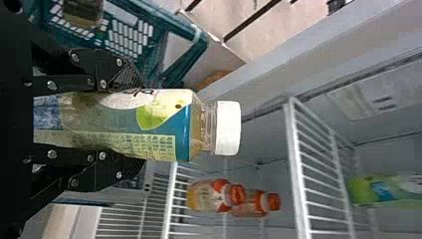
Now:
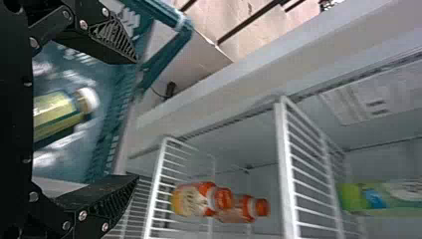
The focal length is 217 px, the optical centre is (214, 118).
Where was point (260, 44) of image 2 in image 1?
[265, 38]
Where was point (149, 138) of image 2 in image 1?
hidden
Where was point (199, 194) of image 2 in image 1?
[214, 191]
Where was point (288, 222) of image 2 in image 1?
[299, 216]
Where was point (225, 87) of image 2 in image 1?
[235, 89]
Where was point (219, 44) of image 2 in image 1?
[225, 41]
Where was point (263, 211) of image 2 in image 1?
[275, 205]
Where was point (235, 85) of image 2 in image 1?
[245, 87]
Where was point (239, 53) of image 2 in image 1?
[245, 47]
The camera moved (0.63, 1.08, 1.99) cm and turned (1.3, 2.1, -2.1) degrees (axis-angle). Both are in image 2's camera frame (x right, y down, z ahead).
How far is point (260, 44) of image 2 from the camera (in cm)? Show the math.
Match in image 1: (265, 38)
Lens distortion: small
With the camera's turn undone = (265, 38) rotated by (-1.3, -2.1, 2.1) degrees = (259, 46)
Parallax in y = 46 - 44 = 2 px, too small to triangulate
Depth: about 169.9 cm
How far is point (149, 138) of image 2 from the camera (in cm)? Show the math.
Match in image 1: hidden, so can't triangulate
Depth: about 53.6 cm
